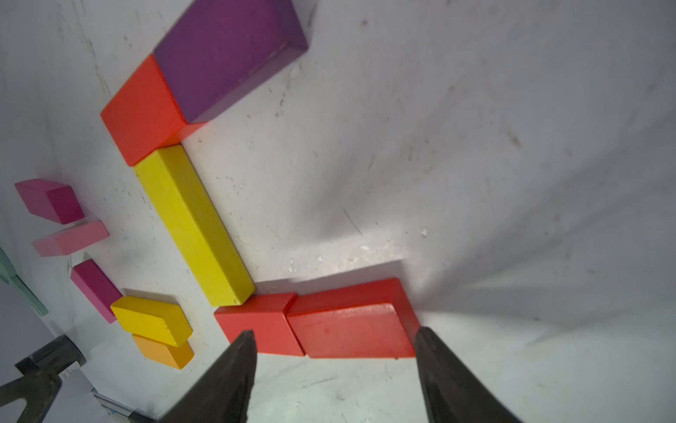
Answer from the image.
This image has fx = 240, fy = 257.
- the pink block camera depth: 18.4 centimetres
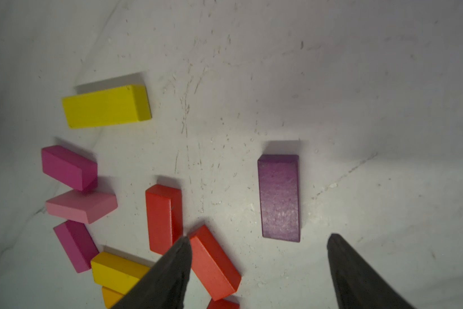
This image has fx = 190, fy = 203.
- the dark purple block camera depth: 13.7 centimetres
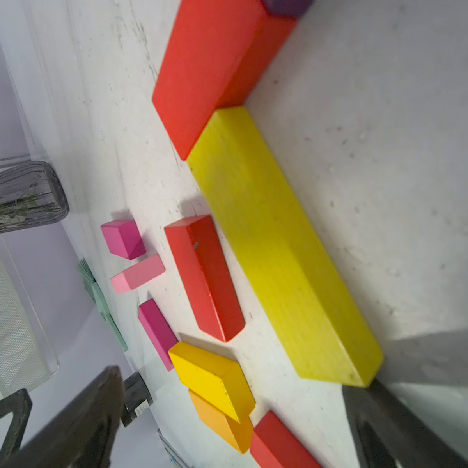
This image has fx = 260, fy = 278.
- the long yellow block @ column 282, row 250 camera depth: 8.0 centimetres
